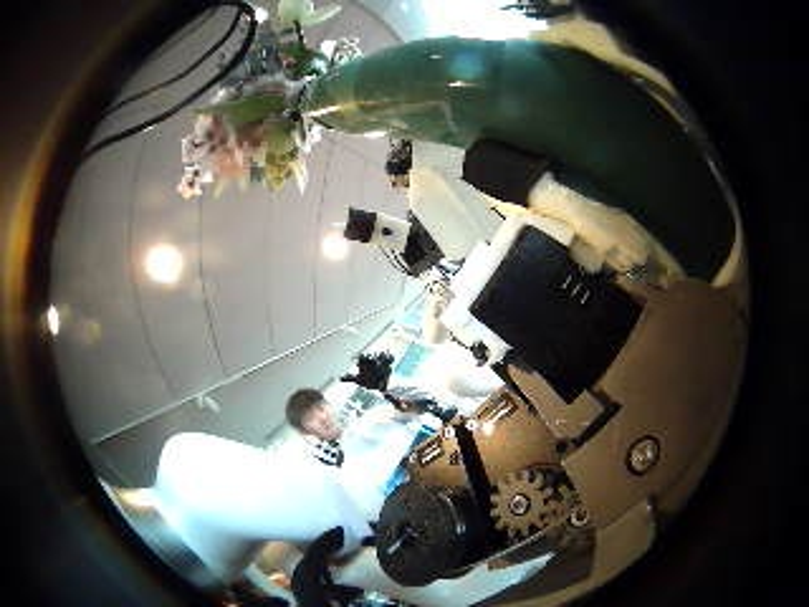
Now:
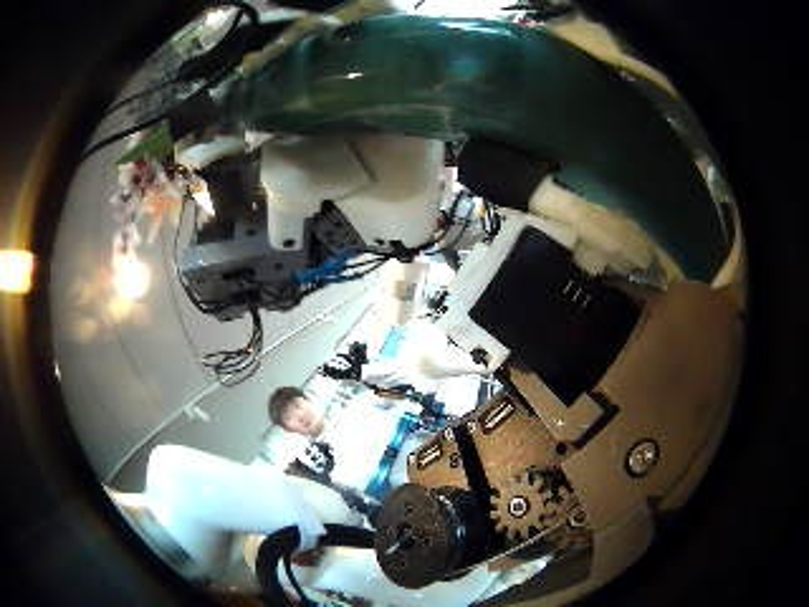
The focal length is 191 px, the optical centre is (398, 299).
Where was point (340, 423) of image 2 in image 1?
[356, 431]
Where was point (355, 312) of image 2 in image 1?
[377, 326]
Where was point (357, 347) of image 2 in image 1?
[384, 358]
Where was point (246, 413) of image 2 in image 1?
[259, 410]
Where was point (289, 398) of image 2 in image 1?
[311, 400]
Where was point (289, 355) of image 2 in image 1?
[311, 359]
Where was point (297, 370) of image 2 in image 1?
[318, 374]
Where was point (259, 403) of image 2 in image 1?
[273, 402]
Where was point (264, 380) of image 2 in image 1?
[284, 380]
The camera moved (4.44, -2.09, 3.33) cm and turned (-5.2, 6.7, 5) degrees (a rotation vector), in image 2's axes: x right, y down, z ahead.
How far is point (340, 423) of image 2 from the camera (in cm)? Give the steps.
In image 1: (356, 431)
Lens distortion: too large to triangulate
Estimated depth ≈ 73.1 cm
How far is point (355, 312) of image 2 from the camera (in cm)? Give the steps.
In image 1: (377, 326)
Lens distortion: small
Corrected for the turn = (377, 326) rotated by (5.2, -6.7, -5) degrees = (356, 312)
Shift in x = 356 - 355 = 1 px, too small to triangulate
Estimated depth ≈ 346.8 cm
